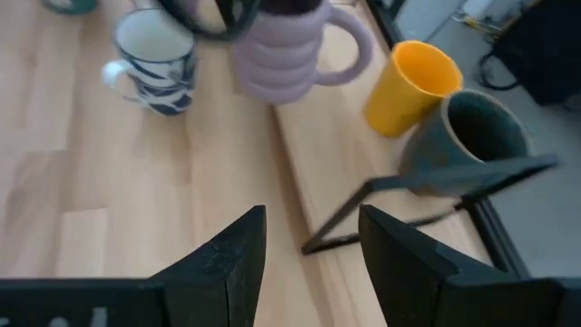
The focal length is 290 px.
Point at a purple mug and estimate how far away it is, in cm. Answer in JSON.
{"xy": [275, 54], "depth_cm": 25.4}
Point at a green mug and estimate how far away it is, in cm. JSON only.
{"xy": [470, 133], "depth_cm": 34.3}
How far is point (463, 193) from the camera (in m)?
0.33
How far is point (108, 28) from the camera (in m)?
0.45
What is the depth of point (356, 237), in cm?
36.2
